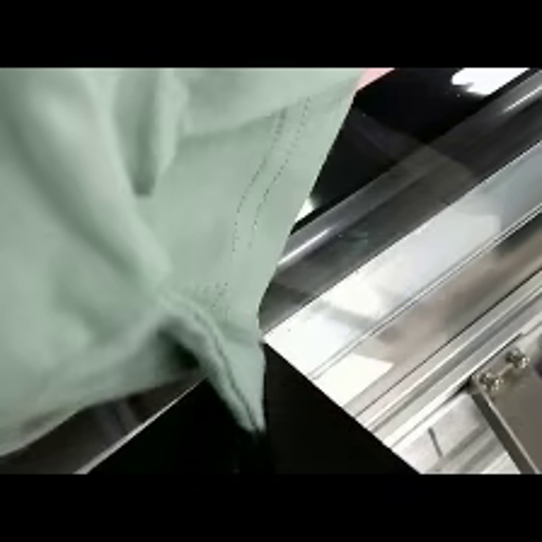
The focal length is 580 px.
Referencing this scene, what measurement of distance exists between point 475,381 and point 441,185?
0.120 m

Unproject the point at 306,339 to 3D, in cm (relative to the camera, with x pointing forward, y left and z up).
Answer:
(24.4, -2.2, -2.5)

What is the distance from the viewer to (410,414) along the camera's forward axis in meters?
0.301

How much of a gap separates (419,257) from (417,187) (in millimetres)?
34

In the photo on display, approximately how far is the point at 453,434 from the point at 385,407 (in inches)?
2.43

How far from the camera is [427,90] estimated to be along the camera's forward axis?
21.8 centimetres

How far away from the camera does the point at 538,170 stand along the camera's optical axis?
26.3cm

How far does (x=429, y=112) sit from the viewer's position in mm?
223

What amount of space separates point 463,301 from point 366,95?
0.416 feet

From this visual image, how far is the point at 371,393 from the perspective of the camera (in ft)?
0.943

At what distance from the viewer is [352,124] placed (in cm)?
20.9

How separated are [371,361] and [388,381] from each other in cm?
2.3

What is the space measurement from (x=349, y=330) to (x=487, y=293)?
88 millimetres

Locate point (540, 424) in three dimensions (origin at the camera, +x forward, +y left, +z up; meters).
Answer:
(0.289, -0.143, -0.072)

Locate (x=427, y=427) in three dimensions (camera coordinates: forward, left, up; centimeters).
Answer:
(31.5, -9.4, -8.0)

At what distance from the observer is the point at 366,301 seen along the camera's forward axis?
0.817ft

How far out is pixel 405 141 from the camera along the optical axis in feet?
0.733

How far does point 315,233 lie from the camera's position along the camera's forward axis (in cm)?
21.8
